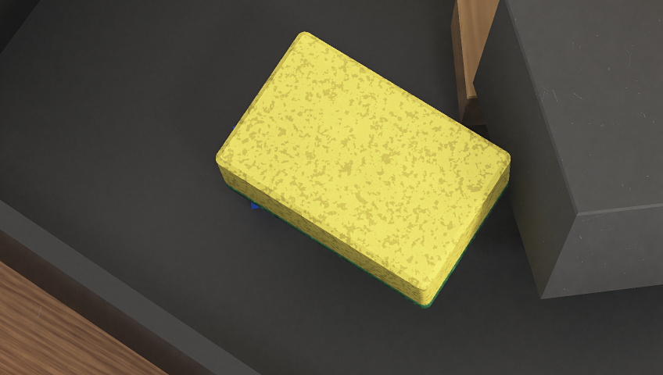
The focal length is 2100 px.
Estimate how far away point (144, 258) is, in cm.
86.8
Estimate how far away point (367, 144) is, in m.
0.770
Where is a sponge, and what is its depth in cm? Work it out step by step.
Location: (364, 169)
Edge pixels: (254, 99), (475, 236)
Apparent size = √((475 − 254)² + (236 − 99)²) = 260 px
Physical size ≈ 9.7 cm
Distance from the camera = focal length × physical size ÷ apparent size = 2100 × 9.7 ÷ 260 = 78.3 cm
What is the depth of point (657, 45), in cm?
78.1
